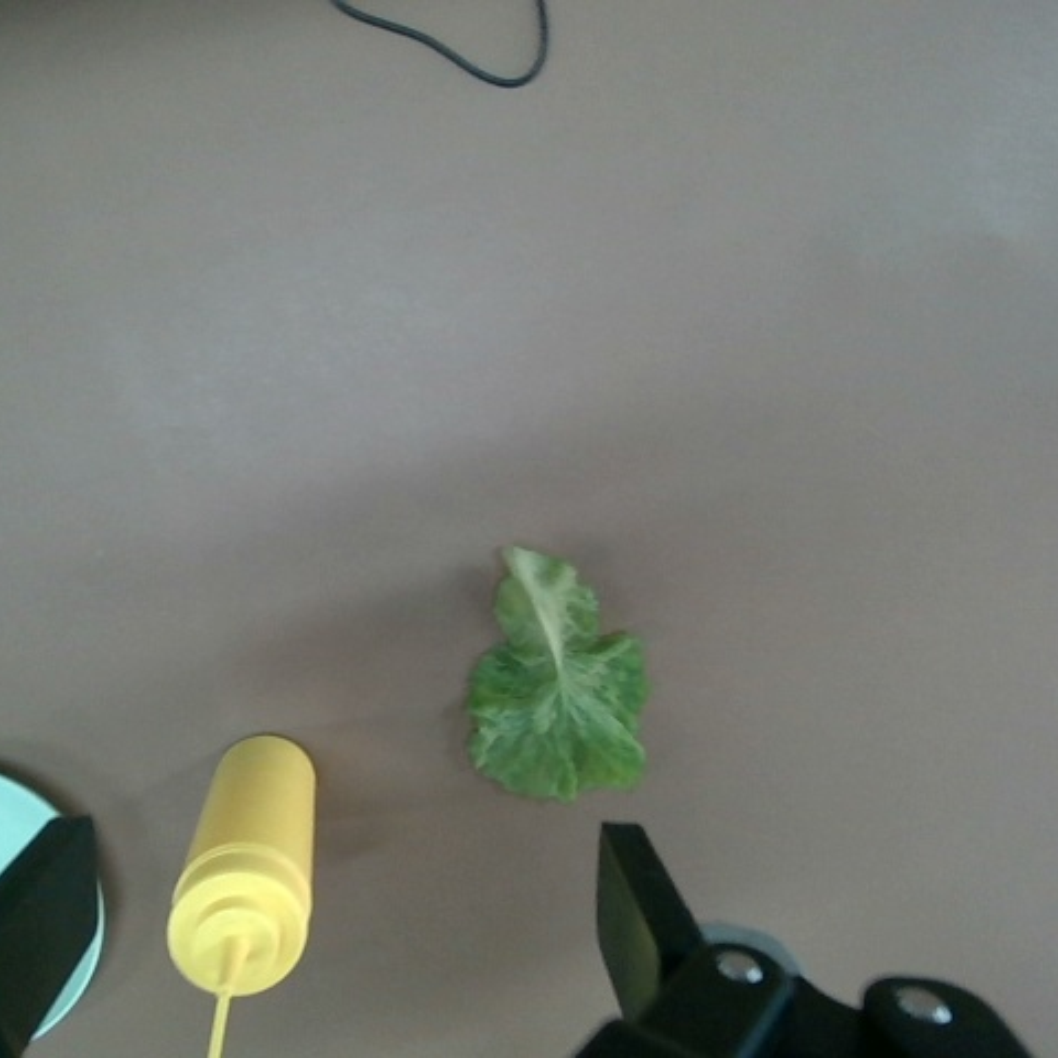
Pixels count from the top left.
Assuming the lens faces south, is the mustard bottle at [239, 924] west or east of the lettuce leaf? east
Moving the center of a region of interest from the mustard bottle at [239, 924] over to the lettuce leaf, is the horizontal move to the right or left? right
